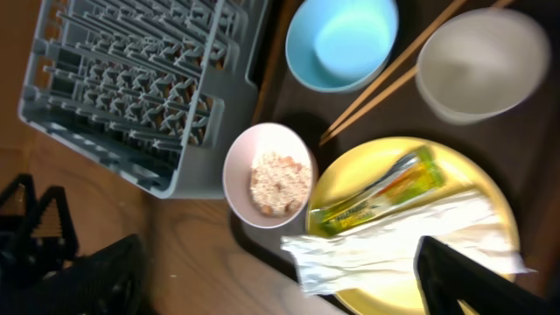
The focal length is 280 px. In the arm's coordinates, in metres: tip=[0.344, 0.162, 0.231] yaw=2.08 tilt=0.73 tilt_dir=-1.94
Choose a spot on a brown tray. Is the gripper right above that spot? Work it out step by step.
Brown tray: pixel (510, 143)
Spot straight below the gripper: (387, 212)
Error right in the image ≈ 0.105 m
Error up in the image ≈ 0.064 m
Image right, in the arm's axes = (cos(yaw), sin(yaw)) = (cos(2.08), sin(2.08)) = (-0.487, 0.873)
Image up, in the arm's axes = (-sin(yaw), cos(yaw)) = (-0.873, -0.487)
Move = error right * image right + error up * image up = 0.105 * (-0.487, 0.873) + 0.064 * (-0.873, -0.487) = (-0.107, 0.060) m
Target = tip + move = (0.344, 0.162) + (-0.107, 0.060) = (0.237, 0.222) m
Length of the move = sqrt((-0.107)^2 + 0.060^2) = 0.123 m
Lined up (within 0.02 m)? 0.123 >= 0.02, so no
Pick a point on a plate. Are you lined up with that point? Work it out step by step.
Plate: pixel (359, 167)
Spot straight below the gripper: (387, 212)
Error right in the image ≈ -0.029 m
Error up in the image ≈ 0.046 m
Image right, in the arm's axes = (cos(yaw), sin(yaw)) = (cos(2.08), sin(2.08)) = (-0.487, 0.873)
Image up, in the arm's axes = (-sin(yaw), cos(yaw)) = (-0.873, -0.487)
Move = error right * image right + error up * image up = -0.029 * (-0.487, 0.873) + 0.046 * (-0.873, -0.487) = (-0.026, -0.048) m
Target = tip + move = (0.344, 0.162) + (-0.026, -0.048) = (0.318, 0.114) m
Length of the move = sqrt((-0.026)^2 + (-0.048)^2) = 0.055 m
Lined up (within 0.02 m)? 0.055 >= 0.02, so no
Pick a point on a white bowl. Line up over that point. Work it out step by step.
White bowl: pixel (269, 136)
Spot straight below the gripper: (387, 212)
Error right in the image ≈ -0.133 m
Error up in the image ≈ 0.086 m
Image right, in the arm's axes = (cos(yaw), sin(yaw)) = (cos(2.08), sin(2.08)) = (-0.487, 0.873)
Image up, in the arm's axes = (-sin(yaw), cos(yaw)) = (-0.873, -0.487)
Move = error right * image right + error up * image up = -0.133 * (-0.487, 0.873) + 0.086 * (-0.873, -0.487) = (-0.010, -0.158) m
Target = tip + move = (0.344, 0.162) + (-0.010, -0.158) = (0.334, 0.004) m
Length of the move = sqrt((-0.010)^2 + (-0.158)^2) = 0.158 m
Lined up before the move (within 0.02 m)? 0.158 >= 0.02, so no
